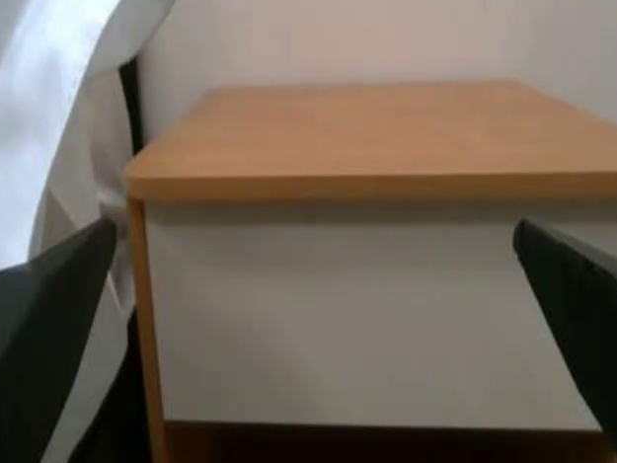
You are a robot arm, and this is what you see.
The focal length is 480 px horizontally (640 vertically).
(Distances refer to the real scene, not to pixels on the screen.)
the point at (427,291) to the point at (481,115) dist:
17.6 centimetres
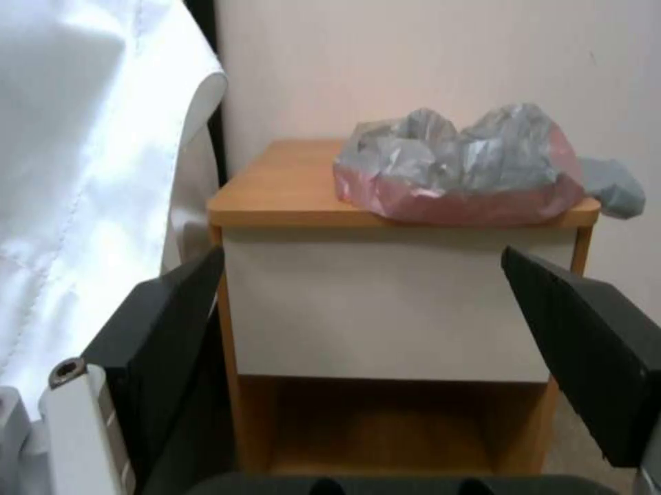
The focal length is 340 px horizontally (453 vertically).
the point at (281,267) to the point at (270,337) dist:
6.9 centimetres
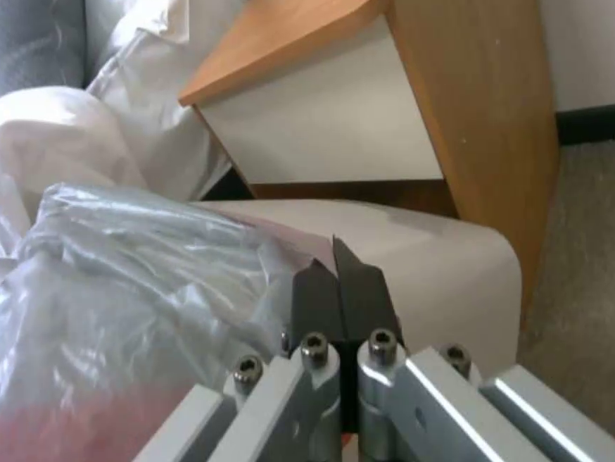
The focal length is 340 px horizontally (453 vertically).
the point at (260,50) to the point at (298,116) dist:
7.4 centimetres
